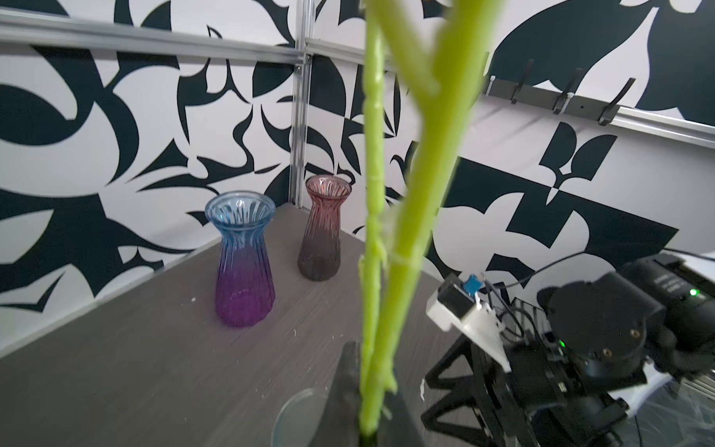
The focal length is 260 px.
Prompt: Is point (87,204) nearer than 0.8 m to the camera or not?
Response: Yes

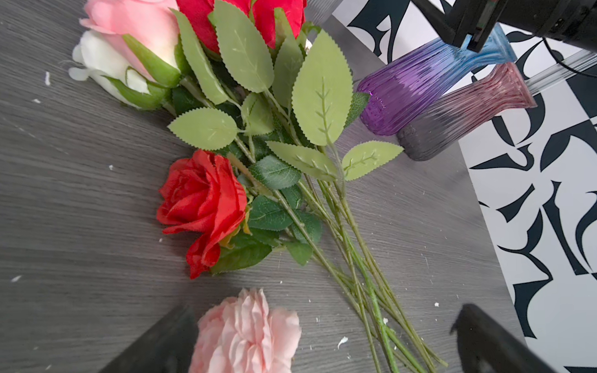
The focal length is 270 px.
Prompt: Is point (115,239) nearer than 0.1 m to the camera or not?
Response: No

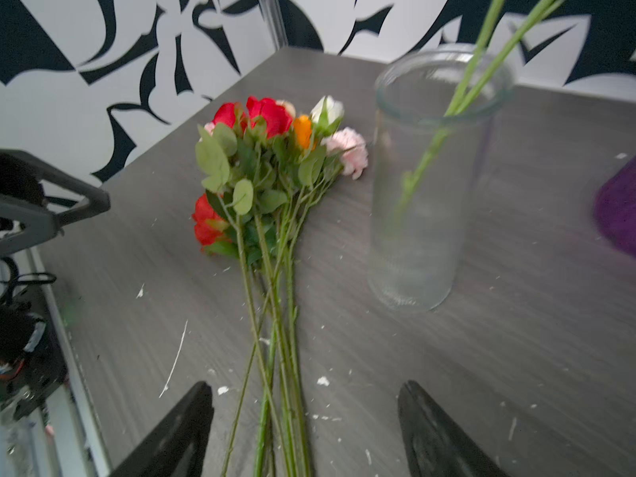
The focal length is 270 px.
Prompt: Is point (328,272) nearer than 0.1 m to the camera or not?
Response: No

